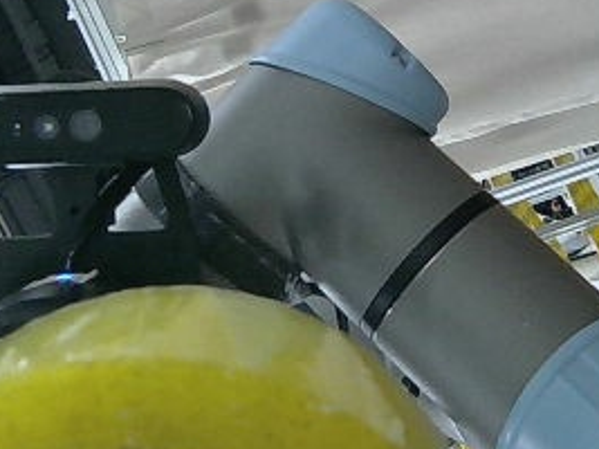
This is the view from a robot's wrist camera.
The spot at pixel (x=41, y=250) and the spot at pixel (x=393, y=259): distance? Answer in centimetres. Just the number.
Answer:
13.5
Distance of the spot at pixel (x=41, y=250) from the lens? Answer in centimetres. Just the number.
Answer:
32.8
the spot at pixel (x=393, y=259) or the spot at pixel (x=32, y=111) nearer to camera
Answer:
spot at pixel (x=32, y=111)
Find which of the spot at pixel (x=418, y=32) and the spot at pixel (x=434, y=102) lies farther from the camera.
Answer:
spot at pixel (x=418, y=32)
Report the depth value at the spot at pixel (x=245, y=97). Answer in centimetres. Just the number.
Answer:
41.2
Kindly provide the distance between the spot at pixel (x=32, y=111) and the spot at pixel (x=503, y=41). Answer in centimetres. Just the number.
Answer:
159.4
